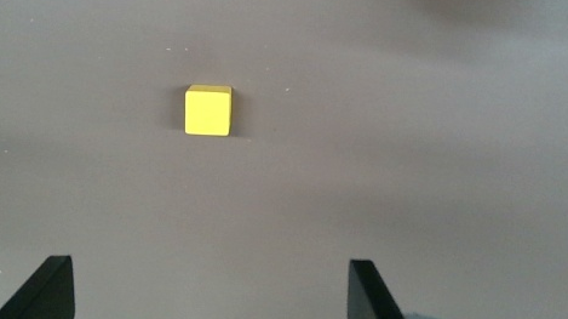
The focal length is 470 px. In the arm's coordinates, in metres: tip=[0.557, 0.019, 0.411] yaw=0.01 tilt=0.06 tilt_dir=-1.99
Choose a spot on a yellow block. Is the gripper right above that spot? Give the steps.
Yellow block: at (207, 103)
Where the gripper would land: (241, 93)
Gap right in the image: about -0.036 m
Gap up in the image: about -0.005 m
Image right, in the arm's axes = (cos(yaw), sin(yaw)) = (cos(0.01), sin(0.01)) = (1.000, 0.010)
Image up, in the arm's axes = (-sin(yaw), cos(yaw)) = (-0.010, 1.000)
Move = gap right * image right + gap up * image up = -0.036 * (1.000, 0.010) + (-0.005) * (-0.010, 1.000) = (-0.036, -0.005) m
Target = tip + move = (0.557, 0.019) + (-0.036, -0.005) = (0.521, 0.014) m
Distance to move = sqrt((-0.036)^2 + (-0.005)^2) = 0.036 m
Lined up (within 0.02 m)? 0.036 >= 0.02, so no
